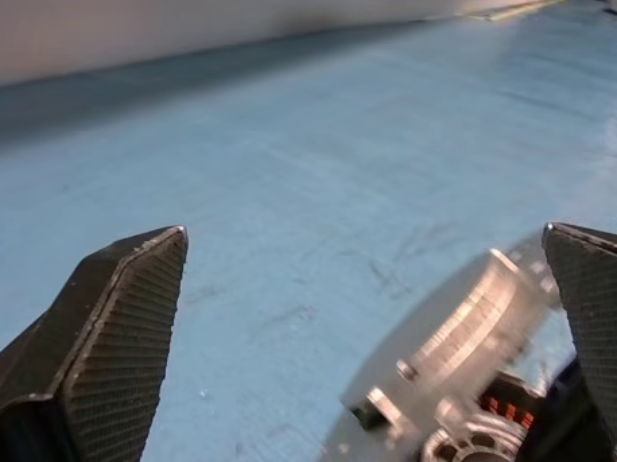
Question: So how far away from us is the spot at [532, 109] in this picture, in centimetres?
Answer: That's 52.0 cm.

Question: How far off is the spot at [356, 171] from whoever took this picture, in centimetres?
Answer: Roughly 40.1 cm from the viewpoint.

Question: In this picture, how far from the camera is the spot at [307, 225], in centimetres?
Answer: Maybe 33.8 cm.

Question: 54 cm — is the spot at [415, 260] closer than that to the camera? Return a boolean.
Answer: true

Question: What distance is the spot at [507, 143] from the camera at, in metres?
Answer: Approximately 0.454 m.

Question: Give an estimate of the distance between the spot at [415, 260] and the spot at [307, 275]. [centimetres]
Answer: My estimate is 6.4 cm.

